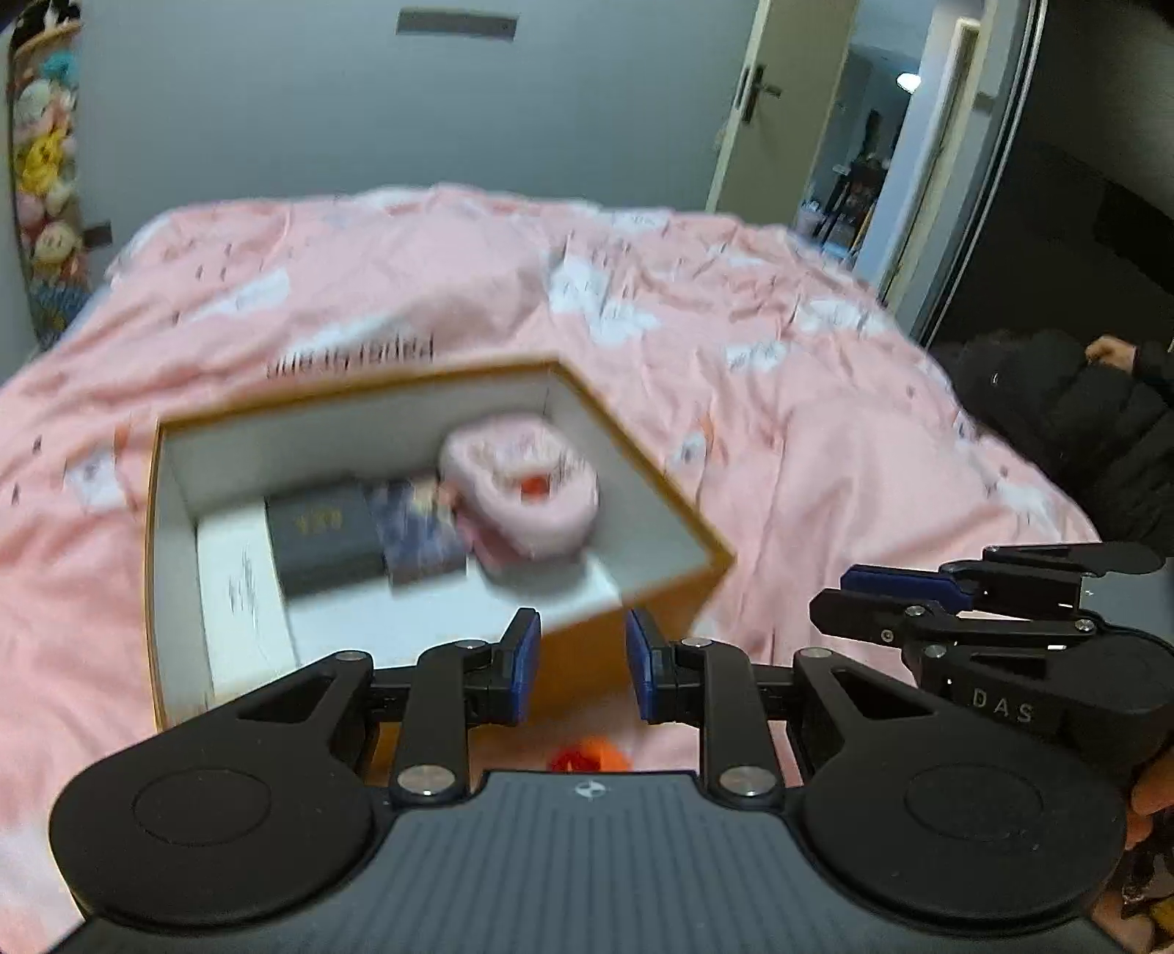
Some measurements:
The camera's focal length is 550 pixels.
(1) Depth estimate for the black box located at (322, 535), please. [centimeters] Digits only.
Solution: 32.9
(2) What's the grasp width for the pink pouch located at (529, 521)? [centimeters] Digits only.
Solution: 10.7
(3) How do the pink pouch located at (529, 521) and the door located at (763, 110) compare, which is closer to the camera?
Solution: pink pouch
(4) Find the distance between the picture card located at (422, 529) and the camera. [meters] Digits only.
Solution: 0.367
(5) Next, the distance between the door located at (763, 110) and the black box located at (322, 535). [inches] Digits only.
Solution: 84.3
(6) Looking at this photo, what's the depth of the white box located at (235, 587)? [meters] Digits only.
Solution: 0.285
